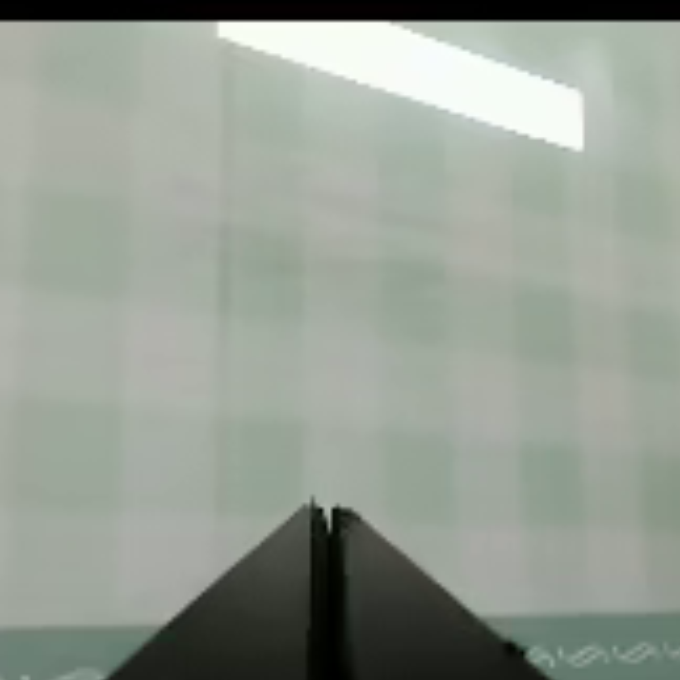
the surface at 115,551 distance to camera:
15 inches.
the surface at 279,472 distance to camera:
16 inches.
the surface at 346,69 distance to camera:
19 inches.
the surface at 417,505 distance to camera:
17 inches.
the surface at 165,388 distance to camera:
16 inches.
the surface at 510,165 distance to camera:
21 inches.
